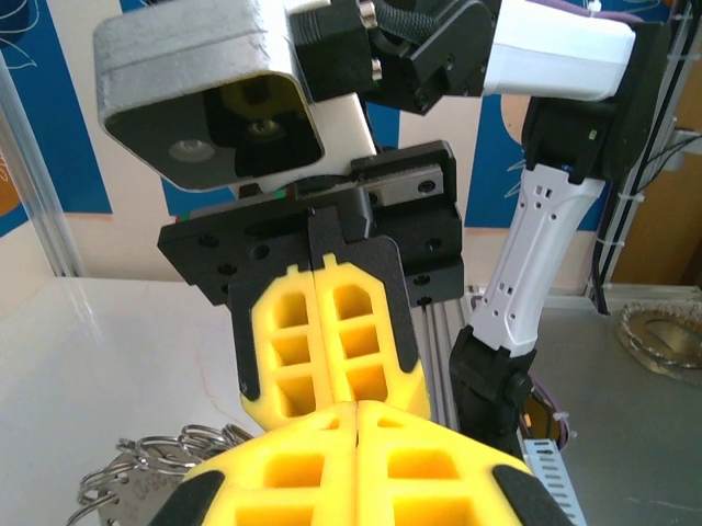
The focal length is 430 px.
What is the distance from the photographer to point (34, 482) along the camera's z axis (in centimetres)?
48.9

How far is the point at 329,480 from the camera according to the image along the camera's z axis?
62 mm

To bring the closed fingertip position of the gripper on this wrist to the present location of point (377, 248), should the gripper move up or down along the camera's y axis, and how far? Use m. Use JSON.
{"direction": "up", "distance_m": 0.039}

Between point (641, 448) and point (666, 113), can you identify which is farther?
point (666, 113)

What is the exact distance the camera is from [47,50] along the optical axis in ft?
2.177

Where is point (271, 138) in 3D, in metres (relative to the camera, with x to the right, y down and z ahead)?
(-0.020, -0.031, 0.108)

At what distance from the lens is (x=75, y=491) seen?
48.0 centimetres

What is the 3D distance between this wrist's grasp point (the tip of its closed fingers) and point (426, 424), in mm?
20

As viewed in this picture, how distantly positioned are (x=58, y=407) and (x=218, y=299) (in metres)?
0.575

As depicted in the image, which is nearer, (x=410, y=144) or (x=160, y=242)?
(x=160, y=242)

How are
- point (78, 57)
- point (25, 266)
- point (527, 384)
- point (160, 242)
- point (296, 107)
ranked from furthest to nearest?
point (25, 266)
point (78, 57)
point (527, 384)
point (160, 242)
point (296, 107)

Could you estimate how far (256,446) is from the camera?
7.1 centimetres

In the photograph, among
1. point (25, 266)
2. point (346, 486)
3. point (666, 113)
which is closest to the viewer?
point (346, 486)

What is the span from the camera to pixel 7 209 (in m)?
0.735

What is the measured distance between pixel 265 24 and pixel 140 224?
0.821 m

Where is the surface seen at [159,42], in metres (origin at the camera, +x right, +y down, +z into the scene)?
(-0.038, -0.044, 0.085)

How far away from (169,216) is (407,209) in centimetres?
74.0

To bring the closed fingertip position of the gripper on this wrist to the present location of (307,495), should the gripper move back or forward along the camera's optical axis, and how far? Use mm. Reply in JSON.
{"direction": "back", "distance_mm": 34}

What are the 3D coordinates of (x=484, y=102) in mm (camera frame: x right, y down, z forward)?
(198, -240, 643)

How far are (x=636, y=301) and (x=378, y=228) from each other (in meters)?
0.799

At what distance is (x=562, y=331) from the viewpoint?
712 mm

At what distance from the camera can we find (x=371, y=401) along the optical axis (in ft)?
0.291

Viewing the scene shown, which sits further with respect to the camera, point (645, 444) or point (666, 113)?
point (666, 113)

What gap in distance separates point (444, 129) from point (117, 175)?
57.2 centimetres

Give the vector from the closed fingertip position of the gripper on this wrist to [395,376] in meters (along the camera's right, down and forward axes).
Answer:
(0.010, -0.005, 0.019)

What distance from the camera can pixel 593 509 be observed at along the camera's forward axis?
46.4 centimetres
